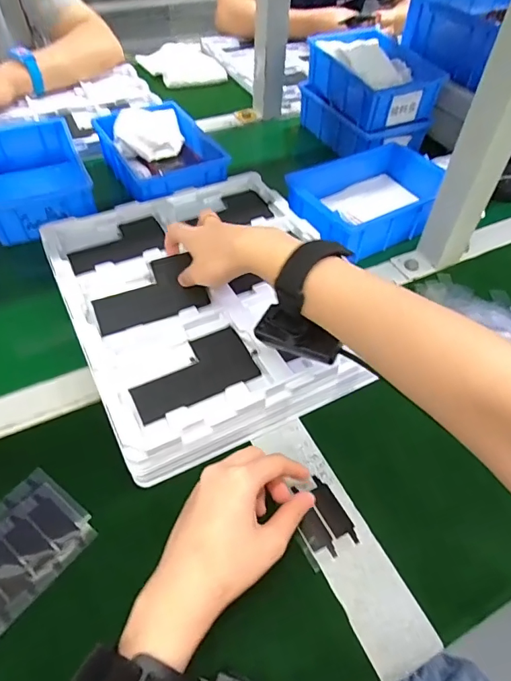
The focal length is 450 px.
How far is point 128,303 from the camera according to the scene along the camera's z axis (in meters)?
0.432

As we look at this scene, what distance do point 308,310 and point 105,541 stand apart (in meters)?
0.232

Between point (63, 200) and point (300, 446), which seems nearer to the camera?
point (300, 446)

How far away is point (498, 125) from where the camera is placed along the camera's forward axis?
0.430 meters

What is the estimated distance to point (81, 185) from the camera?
0.559 metres

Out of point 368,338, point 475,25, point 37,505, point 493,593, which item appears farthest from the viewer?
point 475,25

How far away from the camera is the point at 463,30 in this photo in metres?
0.657

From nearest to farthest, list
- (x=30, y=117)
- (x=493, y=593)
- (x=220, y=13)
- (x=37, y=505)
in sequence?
(x=493, y=593) → (x=37, y=505) → (x=30, y=117) → (x=220, y=13)

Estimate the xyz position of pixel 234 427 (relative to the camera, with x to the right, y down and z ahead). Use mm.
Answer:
(-17, 71, 370)

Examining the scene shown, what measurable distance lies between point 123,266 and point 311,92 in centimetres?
48.3

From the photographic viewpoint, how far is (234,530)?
28.3 centimetres

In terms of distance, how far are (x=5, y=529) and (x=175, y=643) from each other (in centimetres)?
17.6

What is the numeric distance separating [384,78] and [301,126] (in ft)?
0.565

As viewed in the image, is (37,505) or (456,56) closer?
(37,505)

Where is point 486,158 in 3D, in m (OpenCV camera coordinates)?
(0.231, -0.182, 0.454)

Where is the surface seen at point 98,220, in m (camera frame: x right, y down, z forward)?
(-0.182, -0.139, 0.524)

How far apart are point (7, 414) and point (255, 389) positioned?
223mm

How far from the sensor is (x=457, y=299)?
525 mm

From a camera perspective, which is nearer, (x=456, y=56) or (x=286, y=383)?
(x=286, y=383)

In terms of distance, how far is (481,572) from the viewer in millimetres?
324

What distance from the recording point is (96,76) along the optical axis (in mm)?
863

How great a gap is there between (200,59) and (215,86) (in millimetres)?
112

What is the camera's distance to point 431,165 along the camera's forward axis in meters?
0.614
